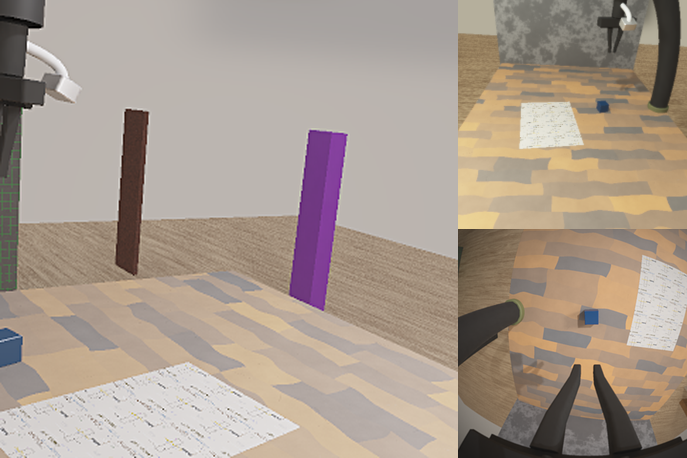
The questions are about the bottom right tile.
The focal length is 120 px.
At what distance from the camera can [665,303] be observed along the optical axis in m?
0.280

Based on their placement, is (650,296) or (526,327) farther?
(526,327)

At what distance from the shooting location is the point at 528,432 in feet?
1.407

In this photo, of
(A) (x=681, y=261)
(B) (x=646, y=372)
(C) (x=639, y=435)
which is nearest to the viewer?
(A) (x=681, y=261)

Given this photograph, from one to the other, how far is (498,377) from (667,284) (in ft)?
7.396

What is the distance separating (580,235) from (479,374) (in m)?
2.576

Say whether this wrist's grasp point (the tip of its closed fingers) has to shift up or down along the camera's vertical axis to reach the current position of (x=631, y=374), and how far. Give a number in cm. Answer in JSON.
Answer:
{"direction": "down", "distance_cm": 9.2}

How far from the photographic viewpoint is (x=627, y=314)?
32.1cm

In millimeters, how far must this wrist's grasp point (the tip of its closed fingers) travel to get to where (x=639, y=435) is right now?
689

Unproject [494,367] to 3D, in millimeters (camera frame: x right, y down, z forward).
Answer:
(-1248, 373, 1592)

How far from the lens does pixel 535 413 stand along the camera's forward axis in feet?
1.762

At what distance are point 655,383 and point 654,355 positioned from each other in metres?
0.152

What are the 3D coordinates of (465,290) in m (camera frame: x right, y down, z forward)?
(-1.608, -0.758, 1.128)

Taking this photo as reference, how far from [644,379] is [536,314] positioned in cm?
47.5

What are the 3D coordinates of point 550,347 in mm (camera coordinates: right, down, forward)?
(-77, 12, 405)

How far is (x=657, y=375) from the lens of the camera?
39.5 centimetres

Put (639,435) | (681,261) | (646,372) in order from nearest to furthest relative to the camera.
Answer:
(681,261)
(646,372)
(639,435)

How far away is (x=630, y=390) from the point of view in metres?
0.443

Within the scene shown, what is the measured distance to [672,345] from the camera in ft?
1.089

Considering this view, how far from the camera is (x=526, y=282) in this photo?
32.3 cm

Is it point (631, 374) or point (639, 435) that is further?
point (639, 435)

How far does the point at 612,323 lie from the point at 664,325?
18.9 centimetres

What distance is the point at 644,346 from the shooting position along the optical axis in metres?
0.353

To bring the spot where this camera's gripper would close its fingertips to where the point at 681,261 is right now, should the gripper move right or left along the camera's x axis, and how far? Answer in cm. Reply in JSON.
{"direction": "right", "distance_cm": 33.8}

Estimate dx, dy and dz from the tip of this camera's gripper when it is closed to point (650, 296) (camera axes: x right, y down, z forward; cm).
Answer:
(21.4, -17.1, 16.1)

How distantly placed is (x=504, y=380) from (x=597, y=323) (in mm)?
1944

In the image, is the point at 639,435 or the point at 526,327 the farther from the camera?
the point at 639,435
